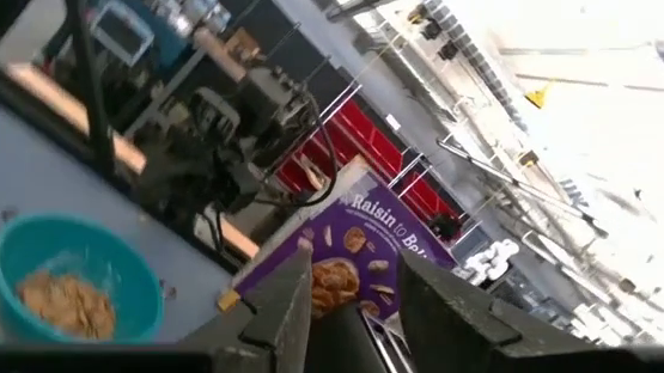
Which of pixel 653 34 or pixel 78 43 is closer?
pixel 78 43

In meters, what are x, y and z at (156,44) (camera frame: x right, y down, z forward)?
(-1.102, -0.885, 2.375)

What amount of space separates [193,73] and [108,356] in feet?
9.917

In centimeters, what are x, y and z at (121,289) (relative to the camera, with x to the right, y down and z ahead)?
(-21.6, 10.6, 38.0)

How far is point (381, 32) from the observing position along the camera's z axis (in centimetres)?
447.7

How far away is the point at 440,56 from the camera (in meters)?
4.441

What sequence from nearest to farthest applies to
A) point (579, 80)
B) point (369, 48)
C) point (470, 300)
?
1. point (470, 300)
2. point (579, 80)
3. point (369, 48)

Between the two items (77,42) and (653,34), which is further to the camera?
(653,34)

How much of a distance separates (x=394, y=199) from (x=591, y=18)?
10.591 ft

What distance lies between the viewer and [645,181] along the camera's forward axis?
389.7 centimetres

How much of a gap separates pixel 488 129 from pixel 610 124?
3.778ft

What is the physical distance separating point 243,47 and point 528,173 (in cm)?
346.9

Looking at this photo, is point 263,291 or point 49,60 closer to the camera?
point 263,291

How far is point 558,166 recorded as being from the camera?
14.329 feet

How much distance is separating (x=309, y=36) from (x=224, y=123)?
4.335m

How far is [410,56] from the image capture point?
4489mm

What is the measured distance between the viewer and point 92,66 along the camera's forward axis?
1.732ft

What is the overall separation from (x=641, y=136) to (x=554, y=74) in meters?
0.904

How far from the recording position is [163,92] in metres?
2.667

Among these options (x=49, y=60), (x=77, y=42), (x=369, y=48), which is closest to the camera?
(x=77, y=42)

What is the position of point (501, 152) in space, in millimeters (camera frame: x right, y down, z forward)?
(1944, -388, 4532)

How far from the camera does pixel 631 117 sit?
11.103 feet

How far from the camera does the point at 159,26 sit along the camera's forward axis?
2319mm
